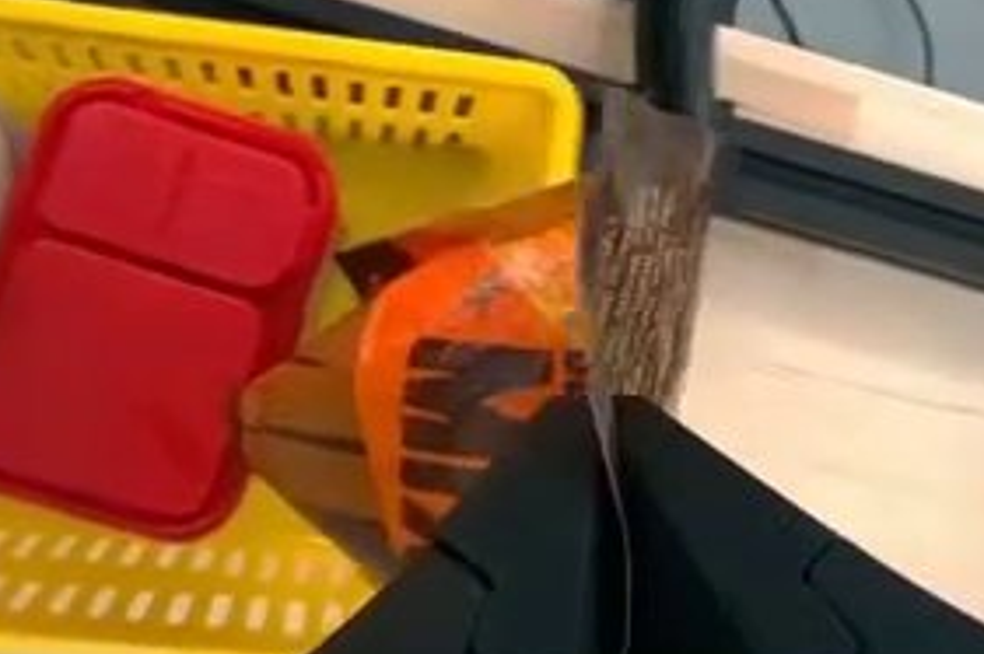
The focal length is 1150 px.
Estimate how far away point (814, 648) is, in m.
0.061
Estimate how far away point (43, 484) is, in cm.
16.8
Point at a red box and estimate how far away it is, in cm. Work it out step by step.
Position in the image: (173, 215)
Edge pixels: (71, 512), (205, 110)
Size in the image = sqrt((205 - 71)**2 + (512 - 110)**2) = 424 px
Real size ~ 6.3 cm
Distance from the camera = focal length * real size / size in the image = 1150 * 6.3 / 424 = 17.1 cm
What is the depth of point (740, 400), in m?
0.267
